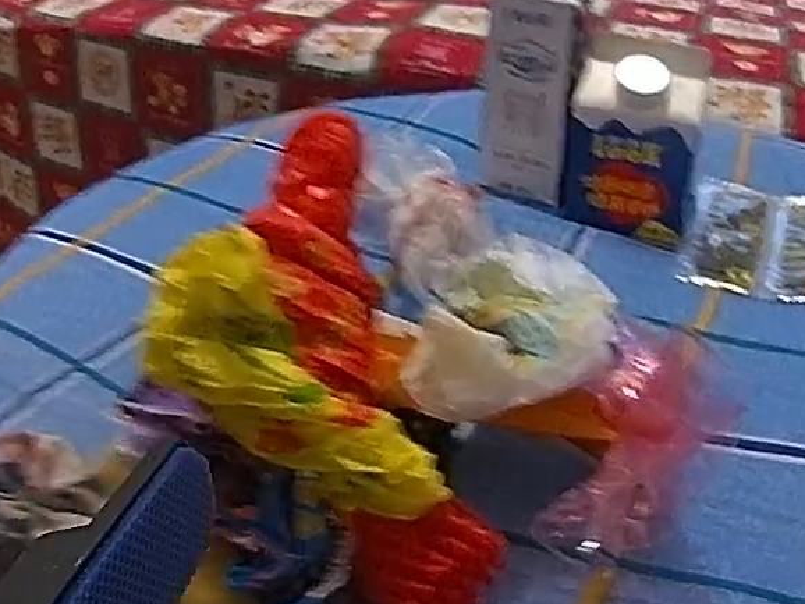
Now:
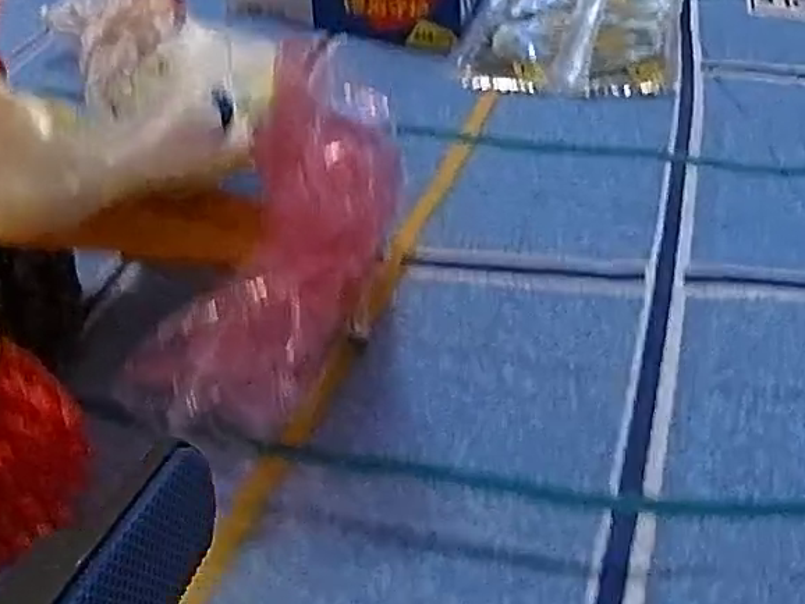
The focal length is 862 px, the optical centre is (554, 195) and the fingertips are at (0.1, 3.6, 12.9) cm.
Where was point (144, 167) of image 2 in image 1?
[562, 388]
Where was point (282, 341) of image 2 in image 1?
[638, 503]
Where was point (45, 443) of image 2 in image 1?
[478, 557]
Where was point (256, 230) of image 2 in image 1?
[619, 428]
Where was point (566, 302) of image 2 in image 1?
[781, 471]
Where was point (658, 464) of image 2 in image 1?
out of view
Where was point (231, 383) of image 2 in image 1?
[609, 528]
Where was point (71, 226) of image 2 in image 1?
[494, 414]
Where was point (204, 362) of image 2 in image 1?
[595, 515]
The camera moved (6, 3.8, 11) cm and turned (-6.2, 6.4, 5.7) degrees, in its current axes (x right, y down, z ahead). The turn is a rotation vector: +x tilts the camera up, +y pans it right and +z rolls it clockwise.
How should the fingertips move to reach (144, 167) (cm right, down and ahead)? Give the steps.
Match in image 1: (562, 388)
Lens distortion: too large to triangulate
Depth by eye ≈ 15.9 cm
Right of the camera ≈ -8.2 cm
Down from the camera ≈ -0.6 cm
From the fingertips = (right, down, depth) − fingertips = (-8.2, -0.6, 15.9) − (0.1, 3.6, 12.9) = (-8.3, -4.2, 3.0) cm
Would the fingertips close on that exact spot? no
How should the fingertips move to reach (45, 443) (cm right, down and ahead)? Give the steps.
Match in image 1: (478, 557)
Lens distortion: too large to triangulate
Depth by eye ≈ 14.6 cm
Right of the camera ≈ -10.2 cm
Down from the camera ≈ 5.0 cm
From the fingertips = (right, down, depth) − fingertips = (-10.2, 5.0, 14.6) − (0.1, 3.6, 12.9) = (-10.3, 1.4, 1.7) cm
Would the fingertips close on that exact spot? no
